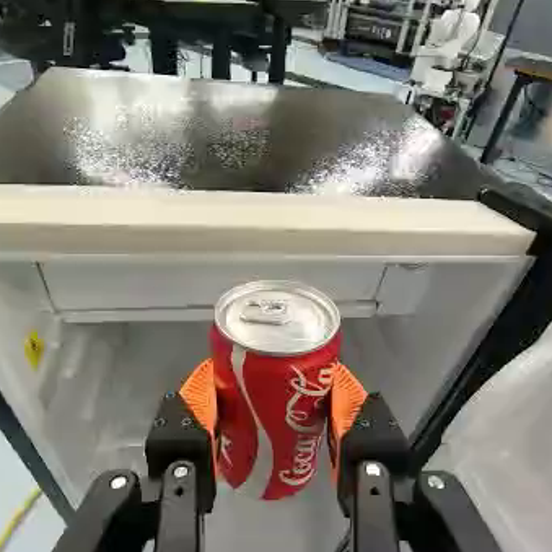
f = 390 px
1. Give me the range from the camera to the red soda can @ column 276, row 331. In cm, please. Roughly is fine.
Around 17 centimeters
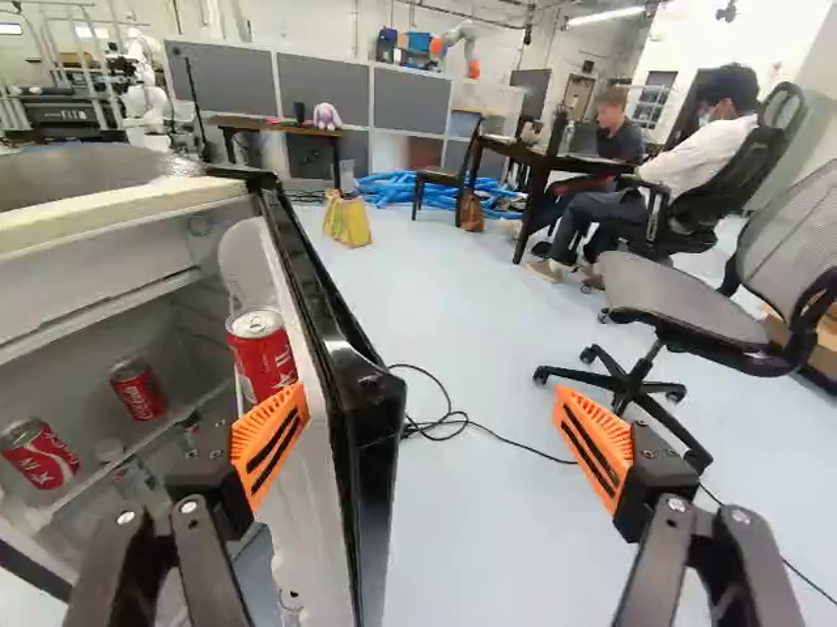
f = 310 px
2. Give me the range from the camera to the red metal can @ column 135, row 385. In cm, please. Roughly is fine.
Around 51 centimeters
